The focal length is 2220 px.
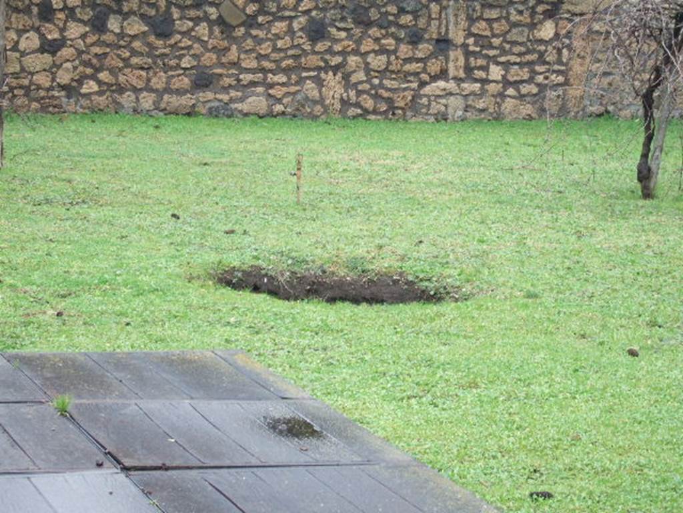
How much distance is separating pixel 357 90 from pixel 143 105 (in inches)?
98.7

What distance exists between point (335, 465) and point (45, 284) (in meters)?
4.97

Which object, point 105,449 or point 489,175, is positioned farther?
point 489,175

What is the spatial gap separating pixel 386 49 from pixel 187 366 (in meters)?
16.3

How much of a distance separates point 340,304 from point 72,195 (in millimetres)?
5008

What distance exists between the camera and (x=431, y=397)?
925cm

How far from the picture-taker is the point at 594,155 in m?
22.2

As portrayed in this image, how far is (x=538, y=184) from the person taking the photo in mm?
19332

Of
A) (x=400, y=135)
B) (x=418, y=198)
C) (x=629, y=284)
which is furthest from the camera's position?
(x=400, y=135)

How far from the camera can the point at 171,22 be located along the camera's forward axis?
24.7 metres

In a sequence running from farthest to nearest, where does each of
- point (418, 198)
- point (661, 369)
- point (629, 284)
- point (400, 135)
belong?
point (400, 135) → point (418, 198) → point (629, 284) → point (661, 369)

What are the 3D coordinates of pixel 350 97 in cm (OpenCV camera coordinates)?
(10, -182, 2547)

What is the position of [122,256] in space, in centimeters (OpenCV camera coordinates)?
(-133, 0, 1345)

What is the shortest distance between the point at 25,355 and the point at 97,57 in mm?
15364

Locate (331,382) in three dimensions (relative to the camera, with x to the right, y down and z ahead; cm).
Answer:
(-4, 54, 946)

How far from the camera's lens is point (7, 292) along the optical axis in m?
11.8

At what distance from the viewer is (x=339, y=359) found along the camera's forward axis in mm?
10177

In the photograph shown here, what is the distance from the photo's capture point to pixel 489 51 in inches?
1005

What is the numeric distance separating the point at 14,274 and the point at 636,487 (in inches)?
224

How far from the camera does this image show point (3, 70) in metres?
18.4

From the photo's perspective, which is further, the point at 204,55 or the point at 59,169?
the point at 204,55

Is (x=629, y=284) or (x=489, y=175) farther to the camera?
(x=489, y=175)

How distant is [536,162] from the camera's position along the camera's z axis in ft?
70.2
